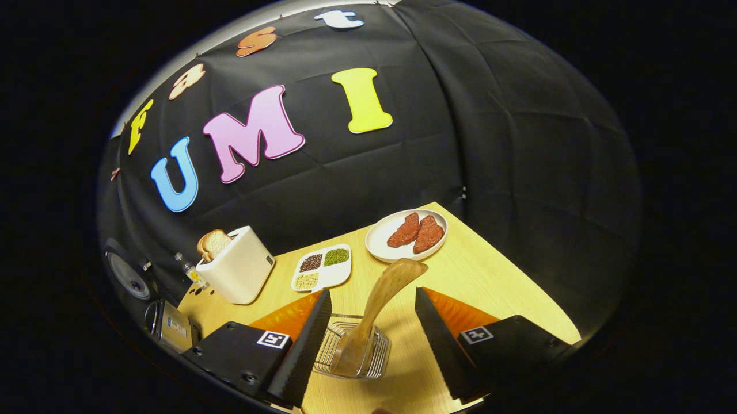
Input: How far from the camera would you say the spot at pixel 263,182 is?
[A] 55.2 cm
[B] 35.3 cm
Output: [A]
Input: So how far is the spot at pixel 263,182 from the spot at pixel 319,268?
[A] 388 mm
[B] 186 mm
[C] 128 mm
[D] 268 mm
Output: [A]
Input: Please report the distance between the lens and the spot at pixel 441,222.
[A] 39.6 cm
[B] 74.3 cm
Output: [A]
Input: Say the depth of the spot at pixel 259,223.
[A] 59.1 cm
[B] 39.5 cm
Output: [A]
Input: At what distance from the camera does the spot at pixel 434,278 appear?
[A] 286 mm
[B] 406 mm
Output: [A]
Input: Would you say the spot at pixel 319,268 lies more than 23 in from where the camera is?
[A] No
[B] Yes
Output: [A]
